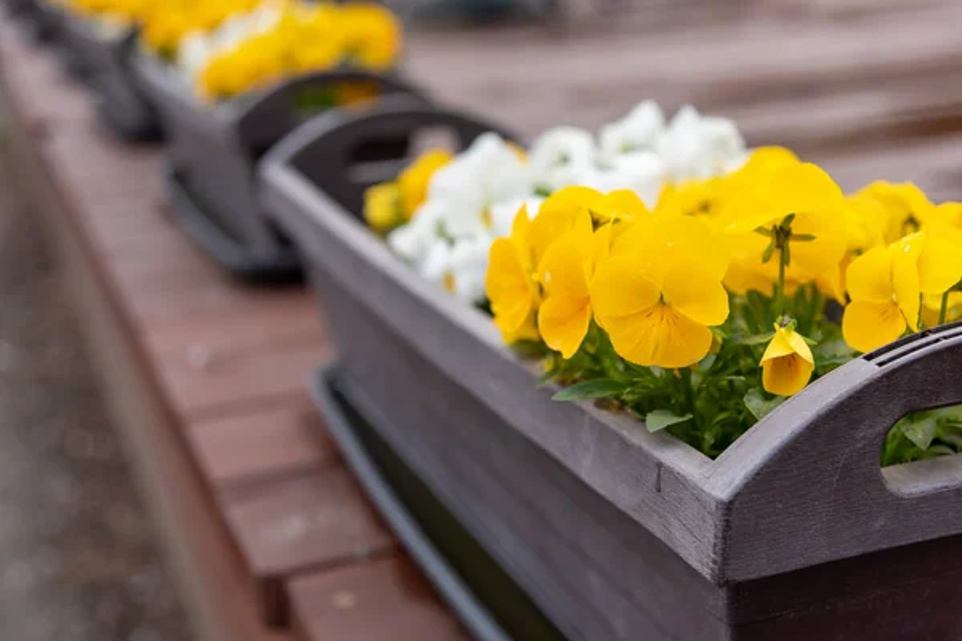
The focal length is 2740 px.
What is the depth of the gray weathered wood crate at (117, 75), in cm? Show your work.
Opposite edges: (95, 18), (129, 141)
Physical size ~ 14.7 cm
Size in the image = sqrt((129 - 95)**2 + (141 - 18)**2) = 128 px
Depth = focal length * physical size / size in the image = 2740 * 14.7 / 128 = 314.7 cm
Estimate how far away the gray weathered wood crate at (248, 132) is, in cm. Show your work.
Opposite edges: (145, 90), (419, 90)
Physical size ~ 17.2 cm
Size in the image = 419 - 145 = 274 px
Depth = focal length * physical size / size in the image = 2740 * 17.2 / 274 = 172.0 cm
